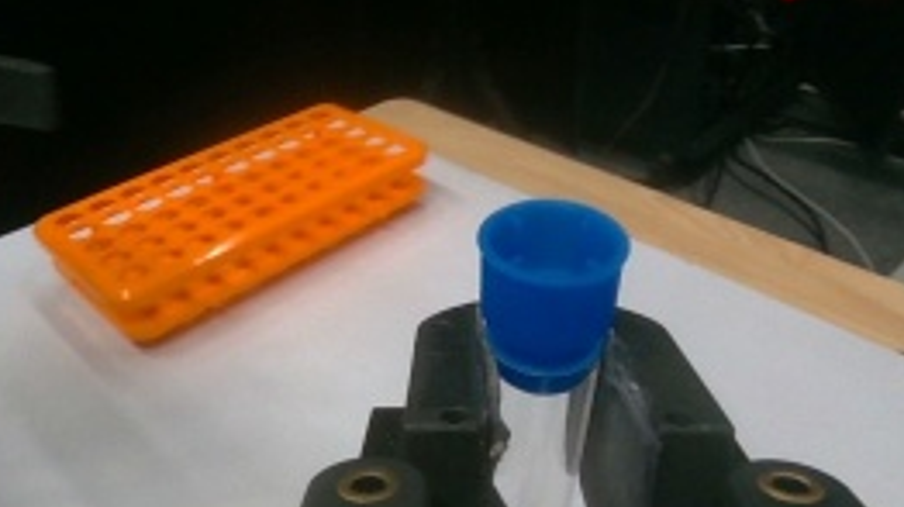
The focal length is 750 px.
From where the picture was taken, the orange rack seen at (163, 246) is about 449 mm away.
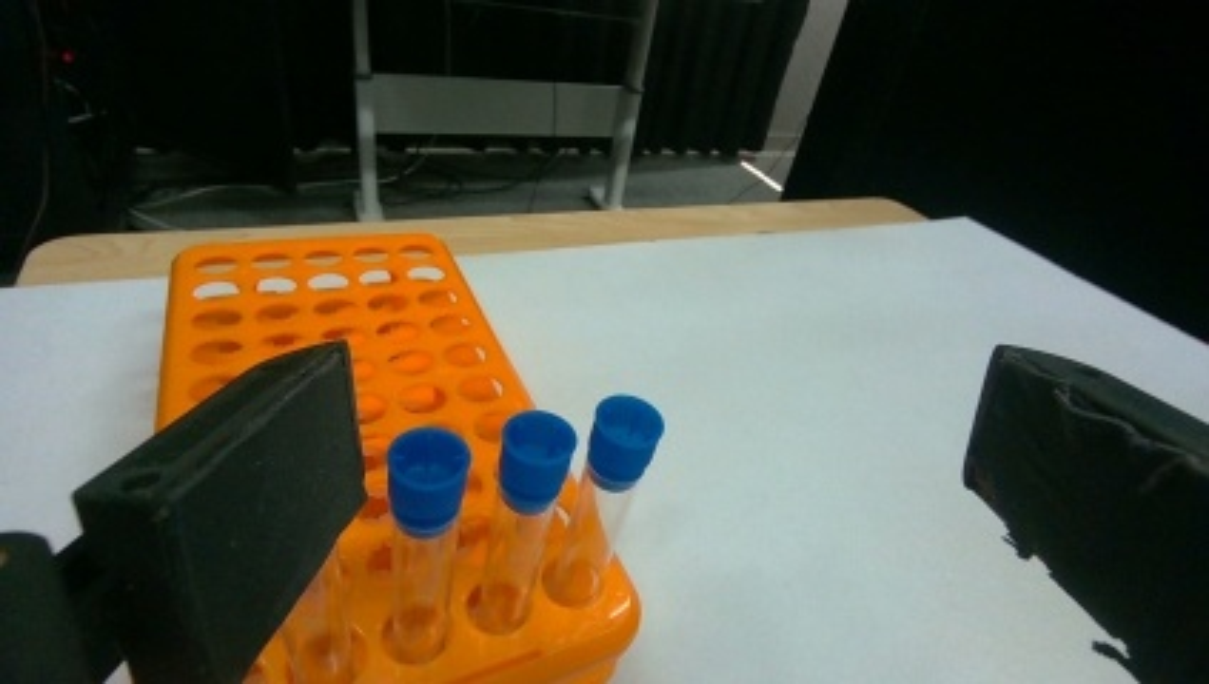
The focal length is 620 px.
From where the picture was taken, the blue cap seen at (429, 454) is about 127 mm away.
